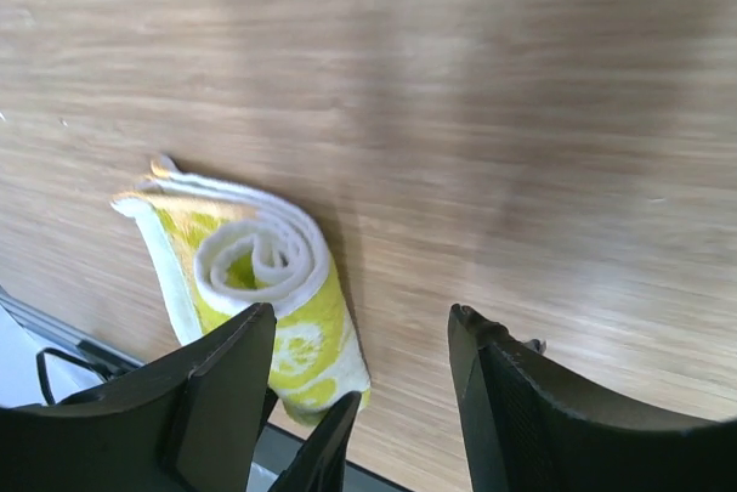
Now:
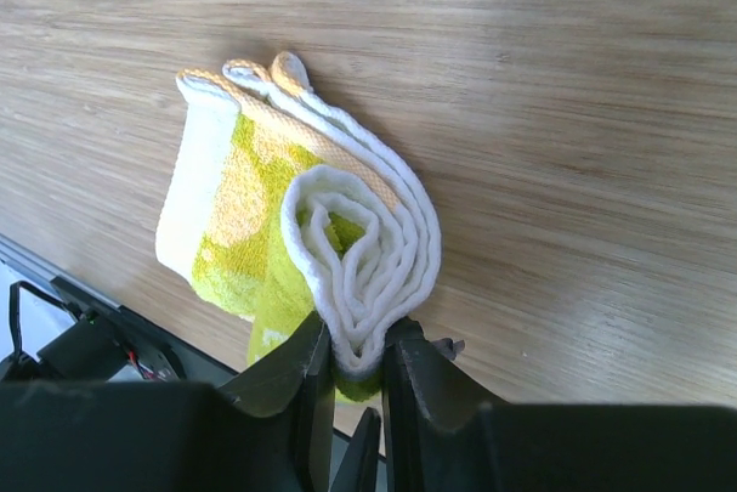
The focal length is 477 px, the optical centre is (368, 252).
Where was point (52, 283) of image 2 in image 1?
[79, 347]
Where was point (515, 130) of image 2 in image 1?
[507, 277]
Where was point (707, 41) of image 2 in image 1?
[629, 244]
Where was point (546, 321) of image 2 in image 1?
hidden
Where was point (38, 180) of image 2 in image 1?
[73, 265]
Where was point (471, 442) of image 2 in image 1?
on the gripper
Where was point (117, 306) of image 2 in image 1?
[145, 366]
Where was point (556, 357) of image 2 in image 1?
hidden
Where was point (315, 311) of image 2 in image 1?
moved
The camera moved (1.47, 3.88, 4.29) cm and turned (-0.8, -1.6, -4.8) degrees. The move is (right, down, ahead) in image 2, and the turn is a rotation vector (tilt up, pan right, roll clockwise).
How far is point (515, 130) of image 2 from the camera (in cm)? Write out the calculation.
Same point in image 1: (507, 277)
Lens distortion: small
Corrected for the turn = (507, 277) rotated by (0.8, 1.6, 4.8) degrees = (519, 283)
Parallax in y = 283 - 130 = 153 px
Pixels from centre = 283 - 252 = 31 px
Depth = (focal length * move down - pixels from centre * move ahead) / parallax = (477 * 3.88 - 31 * 4.29) / 153 = (1850.76 - 132.99) / 153 = 1717.77 / 153 = 11.2 cm
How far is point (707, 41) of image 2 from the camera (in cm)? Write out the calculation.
Same point in image 1: (629, 244)
Lens distortion: small
Corrected for the turn = (629, 244) rotated by (0.8, 1.6, 4.8) degrees = (647, 260)
Parallax in y = 260 - 41 = 219 px
Pixels from centre = 260 - 252 = 8 px
Depth = (focal length * move down - pixels from centre * move ahead) / parallax = (477 * 3.88 - 8 * 4.29) / 219 = (1850.76 - 34.32) / 219 = 1816.44 / 219 = 8.3 cm
